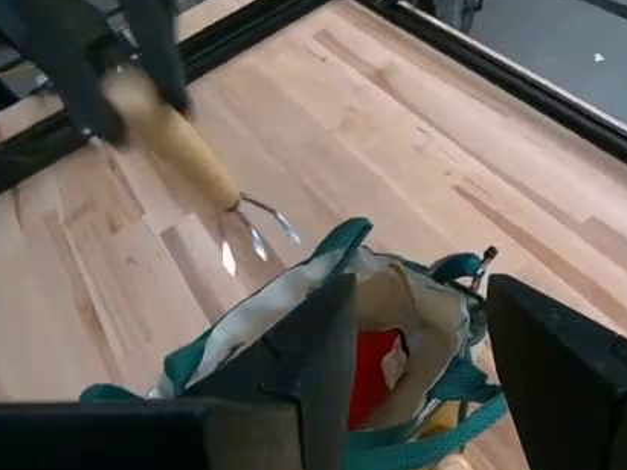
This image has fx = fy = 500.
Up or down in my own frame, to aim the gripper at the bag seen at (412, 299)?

down

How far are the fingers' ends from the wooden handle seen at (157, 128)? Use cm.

10.8 centimeters

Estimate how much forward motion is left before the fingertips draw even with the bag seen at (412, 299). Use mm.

170 millimeters

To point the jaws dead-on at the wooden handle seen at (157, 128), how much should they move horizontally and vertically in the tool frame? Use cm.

8.4 centimeters to the left, 2.2 centimeters up

